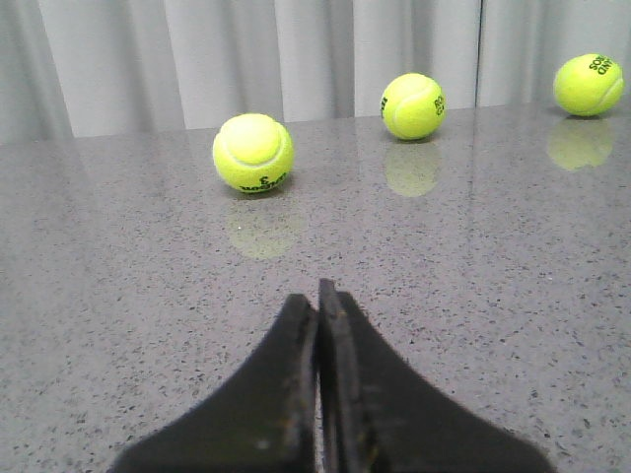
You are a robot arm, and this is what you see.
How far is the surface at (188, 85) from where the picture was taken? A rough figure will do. 63 centimetres.
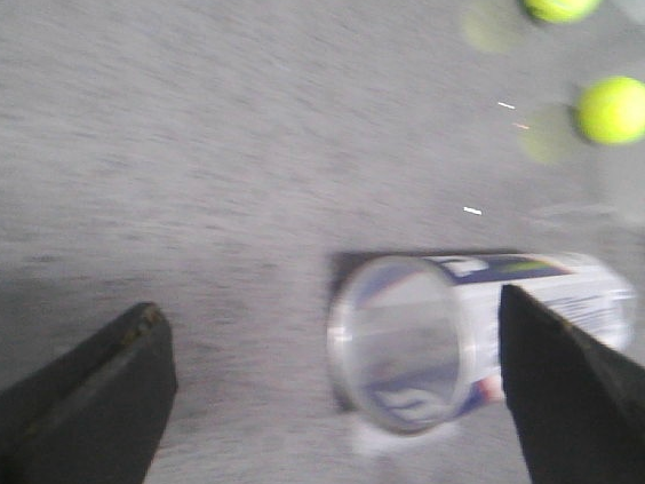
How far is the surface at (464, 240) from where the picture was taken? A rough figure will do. 36 centimetres.
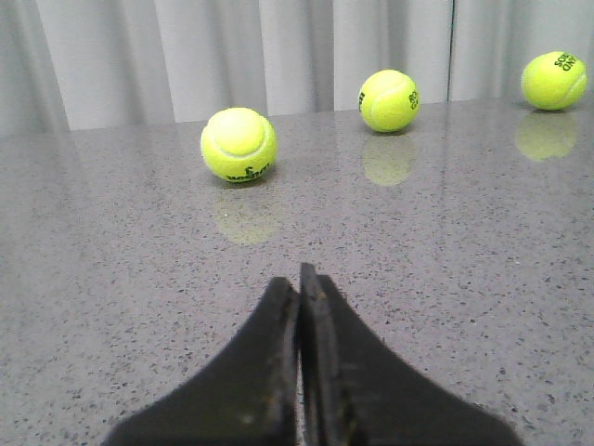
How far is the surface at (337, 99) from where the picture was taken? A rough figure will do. 64 centimetres.
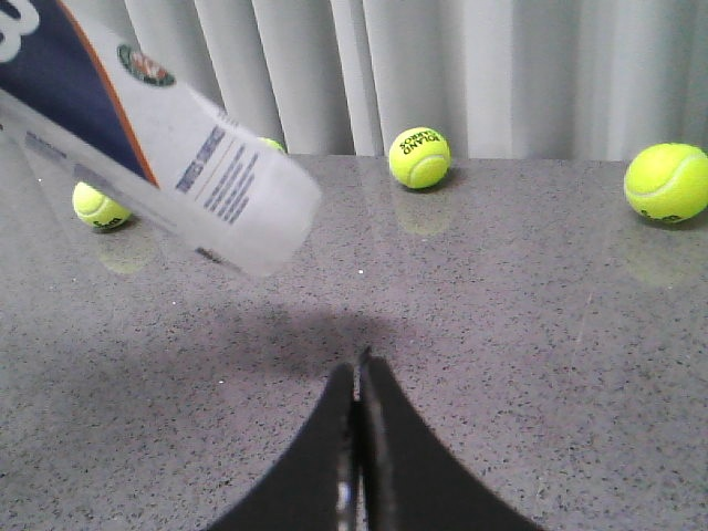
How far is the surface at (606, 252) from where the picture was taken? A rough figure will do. 45 centimetres.
